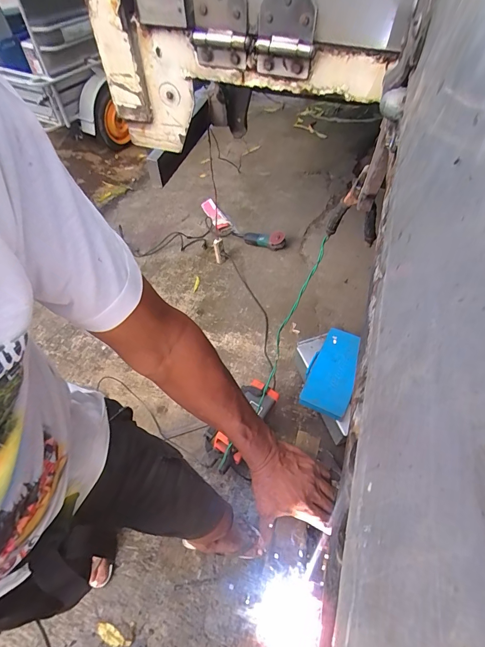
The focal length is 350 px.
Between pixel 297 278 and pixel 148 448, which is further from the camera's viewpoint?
pixel 297 278

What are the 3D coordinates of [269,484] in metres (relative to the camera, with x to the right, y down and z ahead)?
(0.038, 0.225, 0.488)

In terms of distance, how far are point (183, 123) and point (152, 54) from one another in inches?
5.20

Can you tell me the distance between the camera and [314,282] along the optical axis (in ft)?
5.178

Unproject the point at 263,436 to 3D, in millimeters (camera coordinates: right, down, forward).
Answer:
(29, 161, 497)

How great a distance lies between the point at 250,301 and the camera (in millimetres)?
1570

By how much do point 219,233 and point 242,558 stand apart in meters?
1.486

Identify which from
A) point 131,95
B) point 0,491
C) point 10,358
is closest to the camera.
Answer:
point 10,358

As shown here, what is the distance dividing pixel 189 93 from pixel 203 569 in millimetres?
1226

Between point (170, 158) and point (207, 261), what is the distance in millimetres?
739

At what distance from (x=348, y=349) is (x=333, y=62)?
81.7 cm

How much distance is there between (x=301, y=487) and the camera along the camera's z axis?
471 millimetres

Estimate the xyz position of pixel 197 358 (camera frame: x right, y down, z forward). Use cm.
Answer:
(-5.1, 4.0, 39.7)

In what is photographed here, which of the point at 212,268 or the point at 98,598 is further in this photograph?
the point at 212,268

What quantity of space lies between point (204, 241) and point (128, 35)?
124.5cm

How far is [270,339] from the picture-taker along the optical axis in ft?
4.763

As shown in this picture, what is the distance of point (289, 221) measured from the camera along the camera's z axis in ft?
6.191

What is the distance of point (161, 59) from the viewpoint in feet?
2.209

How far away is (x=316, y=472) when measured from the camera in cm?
49.5

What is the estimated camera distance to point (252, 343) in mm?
1465

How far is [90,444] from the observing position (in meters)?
0.467

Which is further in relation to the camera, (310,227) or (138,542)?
(310,227)

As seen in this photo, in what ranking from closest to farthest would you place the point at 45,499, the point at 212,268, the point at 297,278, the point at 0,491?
the point at 0,491 → the point at 45,499 → the point at 297,278 → the point at 212,268
